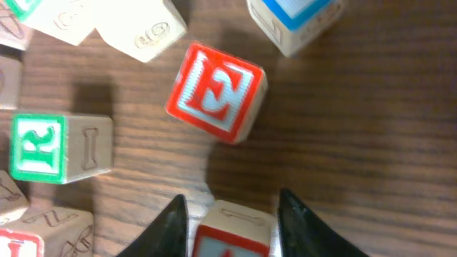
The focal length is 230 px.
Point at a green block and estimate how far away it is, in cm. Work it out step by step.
Pixel: (38, 129)
Edges: (37, 181), (39, 114)
Size in pixels = √((39 - 37)² + (181 - 114)²) = 67 px
Physical size ≈ 3.0 cm
Distance = focal length × physical size / size in pixels = 230 × 3.0 / 67 = 10.3 cm
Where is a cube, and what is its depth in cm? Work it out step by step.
Pixel: (235, 227)
Edges: (198, 226), (269, 240)
Size in pixels = √((269 - 198)² + (240 - 226)²) = 72 px
Physical size ≈ 2.6 cm
Distance = focal length × physical size / size in pixels = 230 × 2.6 / 72 = 8.3 cm
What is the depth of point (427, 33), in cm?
9.8
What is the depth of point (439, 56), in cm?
9.7
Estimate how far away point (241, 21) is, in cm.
11.4
